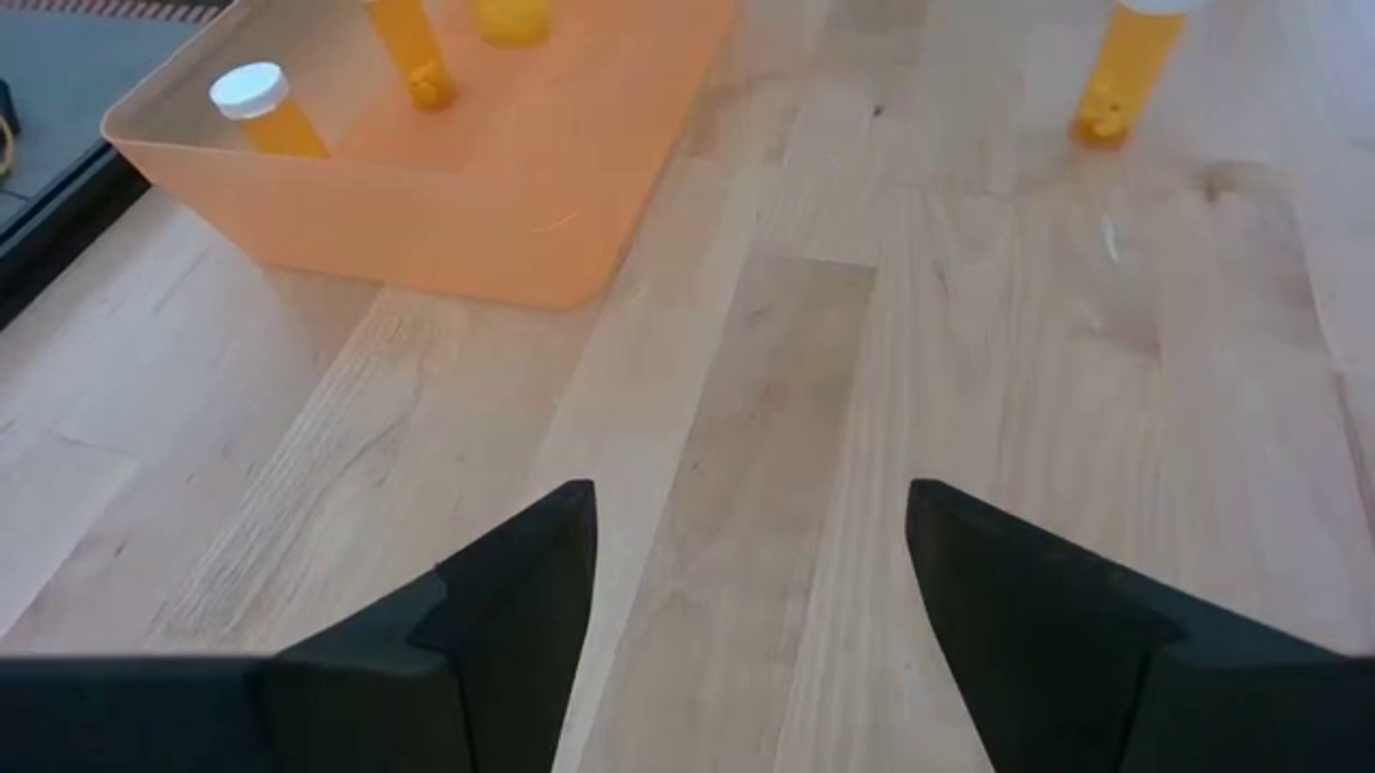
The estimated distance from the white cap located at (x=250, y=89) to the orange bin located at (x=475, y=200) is 11.9 cm.
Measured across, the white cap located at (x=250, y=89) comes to 2.6 cm.
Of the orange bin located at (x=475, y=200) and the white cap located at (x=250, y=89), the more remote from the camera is the white cap.
